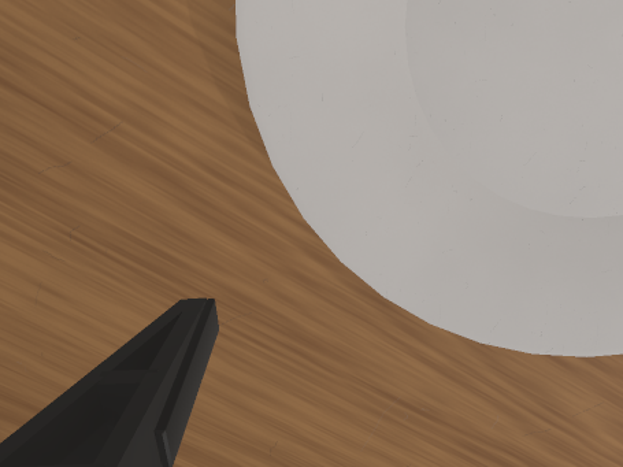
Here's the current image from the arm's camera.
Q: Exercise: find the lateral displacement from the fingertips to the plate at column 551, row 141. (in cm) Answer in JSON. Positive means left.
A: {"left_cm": -5.6}
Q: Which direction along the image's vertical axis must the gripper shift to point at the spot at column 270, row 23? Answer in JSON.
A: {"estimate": "up"}
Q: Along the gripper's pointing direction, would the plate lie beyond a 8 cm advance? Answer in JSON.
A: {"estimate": true}
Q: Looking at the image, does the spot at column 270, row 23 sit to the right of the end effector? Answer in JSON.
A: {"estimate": false}
